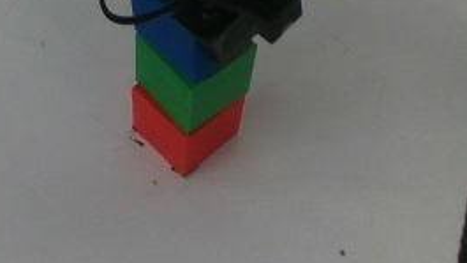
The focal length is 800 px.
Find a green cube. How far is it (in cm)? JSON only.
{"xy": [192, 103], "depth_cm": 44.0}
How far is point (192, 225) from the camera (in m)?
0.49
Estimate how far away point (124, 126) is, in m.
0.53
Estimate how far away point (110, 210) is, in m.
0.49
